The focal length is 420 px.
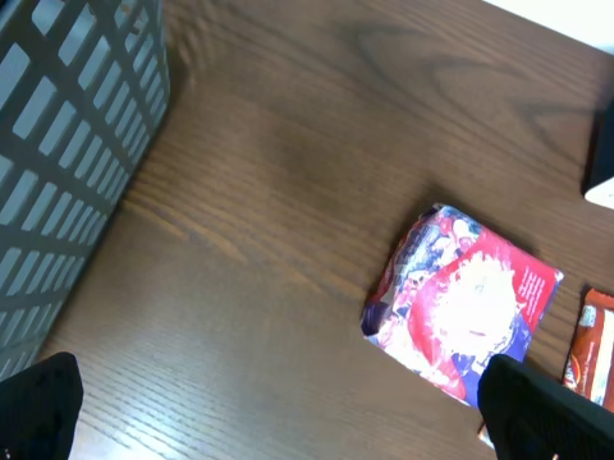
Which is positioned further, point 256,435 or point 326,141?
point 326,141

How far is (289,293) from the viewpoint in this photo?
0.378 metres

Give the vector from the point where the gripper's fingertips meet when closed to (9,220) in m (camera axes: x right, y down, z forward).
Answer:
(-0.142, -0.039, 0.103)

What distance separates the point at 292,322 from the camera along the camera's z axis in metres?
0.374

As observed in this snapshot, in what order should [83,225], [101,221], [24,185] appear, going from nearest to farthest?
[24,185] → [83,225] → [101,221]

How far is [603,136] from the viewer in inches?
17.07

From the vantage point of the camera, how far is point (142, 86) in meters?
0.293

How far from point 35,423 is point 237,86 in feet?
1.219

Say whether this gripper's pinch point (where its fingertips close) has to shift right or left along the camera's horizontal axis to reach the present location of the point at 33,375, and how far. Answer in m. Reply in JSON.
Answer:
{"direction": "left", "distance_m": 0.045}

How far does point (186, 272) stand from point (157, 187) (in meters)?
0.083

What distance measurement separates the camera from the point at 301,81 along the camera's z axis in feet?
1.351

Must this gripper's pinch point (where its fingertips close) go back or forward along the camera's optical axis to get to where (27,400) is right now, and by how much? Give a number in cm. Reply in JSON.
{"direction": "back", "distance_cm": 2.2}

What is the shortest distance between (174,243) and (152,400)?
137mm

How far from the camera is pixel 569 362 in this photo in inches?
15.86

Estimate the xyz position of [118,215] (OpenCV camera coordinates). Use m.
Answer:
(-0.171, -0.013, 0.365)

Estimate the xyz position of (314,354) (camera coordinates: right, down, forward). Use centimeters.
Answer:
(0.6, 11.2, 37.2)

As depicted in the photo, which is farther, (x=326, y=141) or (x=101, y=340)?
(x=326, y=141)

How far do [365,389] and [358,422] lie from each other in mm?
29

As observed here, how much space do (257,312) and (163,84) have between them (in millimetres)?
210

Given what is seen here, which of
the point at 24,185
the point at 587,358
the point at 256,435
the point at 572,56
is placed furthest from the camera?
the point at 572,56

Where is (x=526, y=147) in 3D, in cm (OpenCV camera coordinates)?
(22.2, -8.4, 43.5)

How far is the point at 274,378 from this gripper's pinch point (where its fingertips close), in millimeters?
287

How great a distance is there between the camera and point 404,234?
15.84 inches

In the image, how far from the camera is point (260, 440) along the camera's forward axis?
0.355m

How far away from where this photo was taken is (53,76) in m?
0.182

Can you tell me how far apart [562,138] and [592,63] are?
9.7cm
